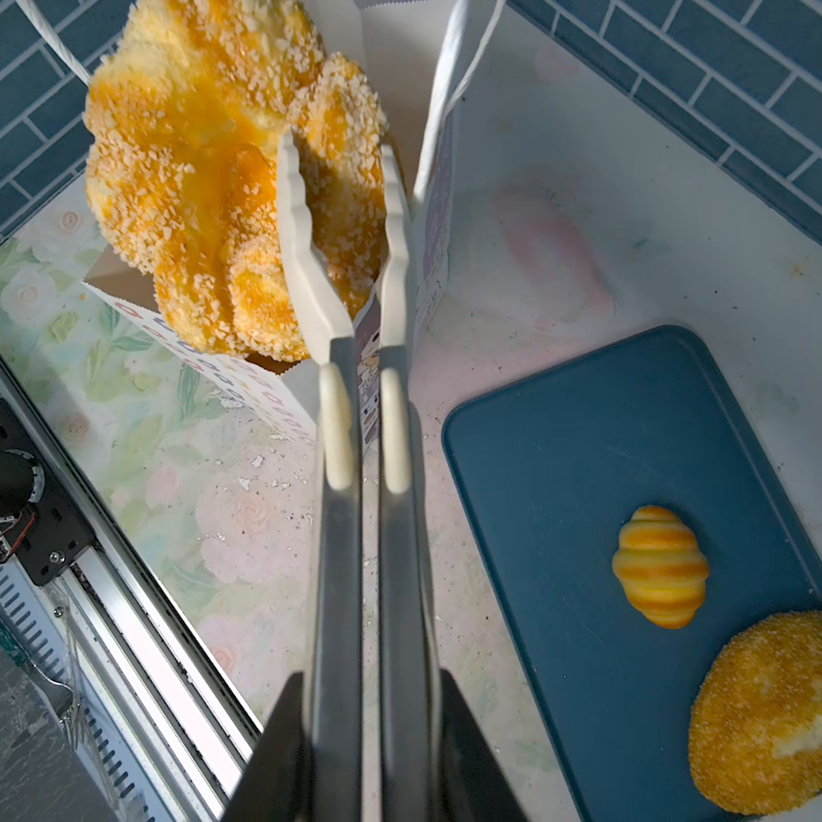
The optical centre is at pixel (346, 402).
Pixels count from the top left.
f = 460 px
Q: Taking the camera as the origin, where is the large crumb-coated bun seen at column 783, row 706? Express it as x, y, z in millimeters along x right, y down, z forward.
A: (309, 189, 339)
